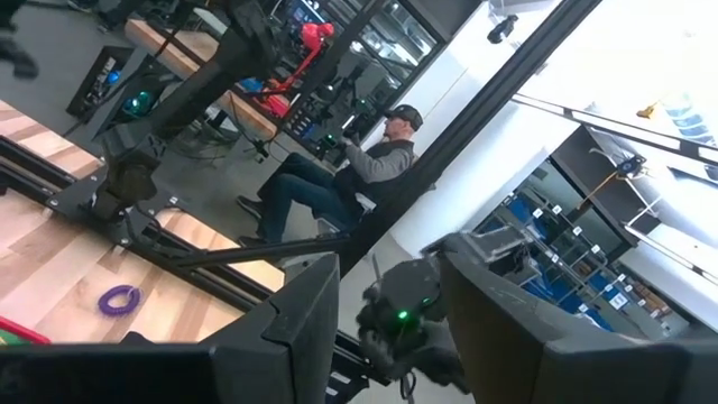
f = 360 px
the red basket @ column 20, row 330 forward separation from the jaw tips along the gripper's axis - 189 mm.
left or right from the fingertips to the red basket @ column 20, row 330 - Left.
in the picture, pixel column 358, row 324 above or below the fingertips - Below.
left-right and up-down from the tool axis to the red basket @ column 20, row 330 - Left: 341 mm and down: 178 mm.
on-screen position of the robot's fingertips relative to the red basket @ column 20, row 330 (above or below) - Above.
